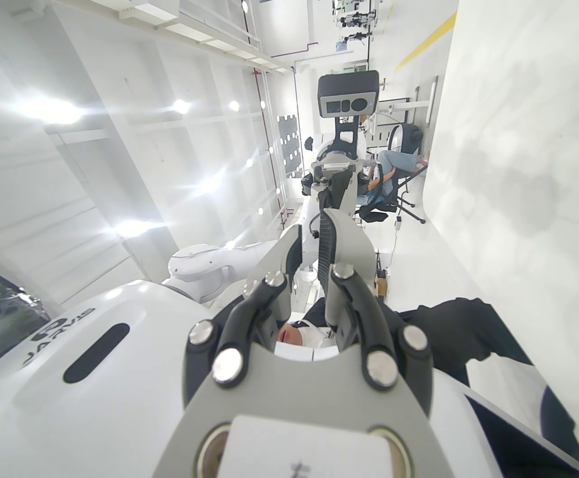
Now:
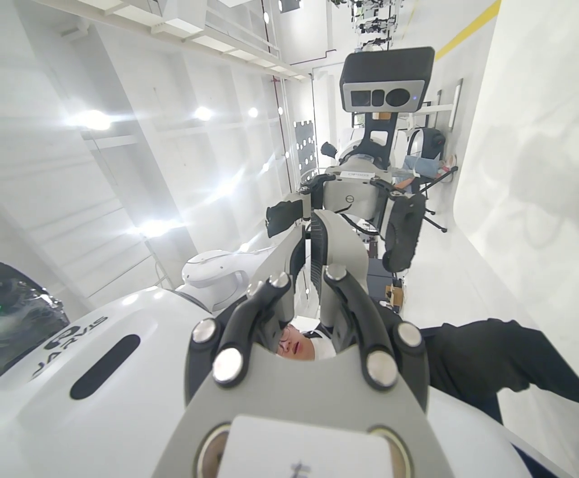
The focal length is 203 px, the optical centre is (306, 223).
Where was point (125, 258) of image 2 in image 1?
[101, 260]
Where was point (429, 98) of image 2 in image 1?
[407, 94]
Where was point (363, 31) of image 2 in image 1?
[344, 24]
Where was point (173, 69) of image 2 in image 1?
[146, 58]
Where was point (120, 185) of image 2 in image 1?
[92, 182]
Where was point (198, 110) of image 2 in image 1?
[176, 103]
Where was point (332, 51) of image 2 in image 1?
[314, 44]
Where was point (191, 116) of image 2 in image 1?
[168, 109]
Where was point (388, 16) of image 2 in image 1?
[368, 10]
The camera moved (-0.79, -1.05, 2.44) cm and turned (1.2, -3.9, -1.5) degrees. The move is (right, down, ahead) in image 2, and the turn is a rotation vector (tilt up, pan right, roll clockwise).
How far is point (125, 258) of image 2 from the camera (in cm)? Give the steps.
Match in image 1: (101, 260)
Lens distortion: small
Without the rotation = (101, 260) rotated by (-1.2, 3.9, 1.5) degrees = (126, 257)
Disparity in x = 126 − 125 = 1 px, too small to triangulate
Depth by eye ≈ 336.4 cm
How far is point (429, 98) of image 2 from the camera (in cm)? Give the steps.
Match in image 1: (407, 94)
Lens distortion: small
Without the rotation = (407, 94) rotated by (-1.2, 3.9, 1.5) degrees = (427, 98)
Disparity in x = 427 − 429 = -2 px, too small to triangulate
Depth by eye ≈ 300.2 cm
